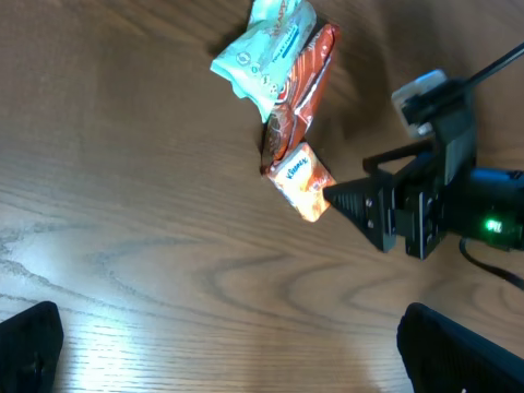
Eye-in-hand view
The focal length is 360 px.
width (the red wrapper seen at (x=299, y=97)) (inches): 1.6
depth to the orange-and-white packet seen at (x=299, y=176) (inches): 14.6
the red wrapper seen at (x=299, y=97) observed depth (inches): 14.5
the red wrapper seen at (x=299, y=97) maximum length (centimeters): 16.2
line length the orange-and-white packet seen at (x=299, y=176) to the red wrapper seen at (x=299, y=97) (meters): 0.081
